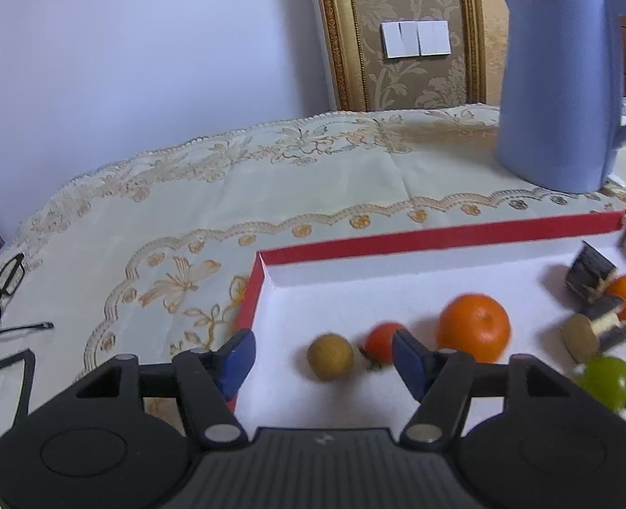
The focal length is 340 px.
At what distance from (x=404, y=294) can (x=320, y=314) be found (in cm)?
5.8

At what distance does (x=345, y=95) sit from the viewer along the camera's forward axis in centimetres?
73.2

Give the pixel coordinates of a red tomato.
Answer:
(382, 340)

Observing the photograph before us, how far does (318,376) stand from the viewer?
184mm

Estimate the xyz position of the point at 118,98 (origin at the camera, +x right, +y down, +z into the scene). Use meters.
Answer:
(-0.510, -0.402, 0.721)

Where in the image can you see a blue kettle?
(569, 84)

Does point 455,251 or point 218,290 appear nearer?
point 455,251

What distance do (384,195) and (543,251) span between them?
0.162 meters

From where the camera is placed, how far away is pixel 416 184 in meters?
0.336

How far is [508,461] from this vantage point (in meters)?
0.047

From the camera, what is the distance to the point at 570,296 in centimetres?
19.1

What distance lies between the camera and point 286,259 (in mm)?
241

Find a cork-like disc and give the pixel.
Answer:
[580, 338]

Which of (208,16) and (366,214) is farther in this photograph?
(208,16)

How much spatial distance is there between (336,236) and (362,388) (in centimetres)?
14.4

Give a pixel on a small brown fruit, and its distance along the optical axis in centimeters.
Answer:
(329,356), 18.0 centimeters

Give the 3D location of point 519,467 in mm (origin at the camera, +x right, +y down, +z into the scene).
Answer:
(37, 39, 45)

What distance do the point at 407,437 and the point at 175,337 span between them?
0.214 metres

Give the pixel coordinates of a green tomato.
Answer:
[608, 382]

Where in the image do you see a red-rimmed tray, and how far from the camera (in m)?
(426, 239), 0.226 m

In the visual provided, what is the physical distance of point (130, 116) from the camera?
2.485 ft

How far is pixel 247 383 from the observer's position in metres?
0.190

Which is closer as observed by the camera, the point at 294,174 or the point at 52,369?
the point at 52,369
